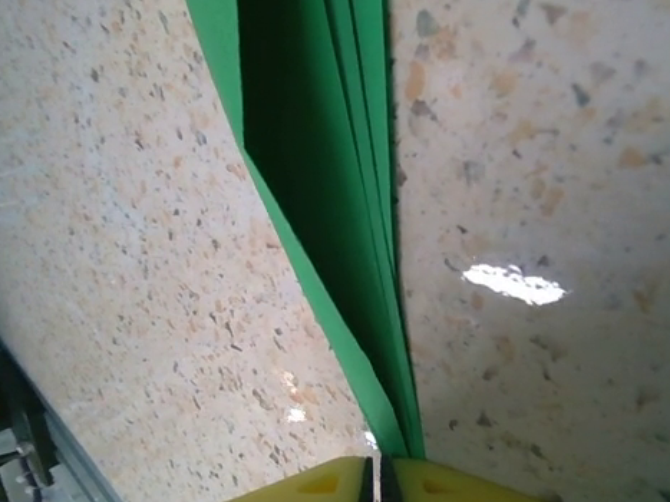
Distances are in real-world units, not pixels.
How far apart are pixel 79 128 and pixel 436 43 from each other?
12.8 cm

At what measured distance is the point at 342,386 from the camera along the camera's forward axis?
0.10 metres

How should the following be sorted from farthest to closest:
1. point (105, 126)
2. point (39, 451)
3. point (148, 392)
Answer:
point (39, 451), point (148, 392), point (105, 126)

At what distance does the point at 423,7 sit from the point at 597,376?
0.150 ft

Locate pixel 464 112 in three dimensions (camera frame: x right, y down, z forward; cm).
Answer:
(1.5, -1.6, 6.4)

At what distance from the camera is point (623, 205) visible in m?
0.05

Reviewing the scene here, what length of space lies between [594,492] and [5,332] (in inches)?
15.69

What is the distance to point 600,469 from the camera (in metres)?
0.06

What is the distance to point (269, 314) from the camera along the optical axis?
110mm

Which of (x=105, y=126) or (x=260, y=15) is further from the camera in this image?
(x=105, y=126)

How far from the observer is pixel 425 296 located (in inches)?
3.00

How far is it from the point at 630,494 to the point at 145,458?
0.19 meters

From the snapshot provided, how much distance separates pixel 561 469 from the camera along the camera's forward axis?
0.216 feet

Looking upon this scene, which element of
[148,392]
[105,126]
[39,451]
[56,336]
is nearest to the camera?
[105,126]

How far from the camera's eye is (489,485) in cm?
7.4

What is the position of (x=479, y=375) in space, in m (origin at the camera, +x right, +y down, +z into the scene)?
(0.019, 0.016, 0.072)

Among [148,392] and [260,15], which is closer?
[260,15]

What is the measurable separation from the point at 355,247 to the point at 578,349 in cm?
3.4

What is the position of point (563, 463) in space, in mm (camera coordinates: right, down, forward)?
(28, 26, 66)

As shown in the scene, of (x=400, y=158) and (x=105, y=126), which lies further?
(x=105, y=126)

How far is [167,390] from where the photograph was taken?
0.17 meters

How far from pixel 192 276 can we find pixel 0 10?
121 millimetres

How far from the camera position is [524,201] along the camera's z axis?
0.199 feet
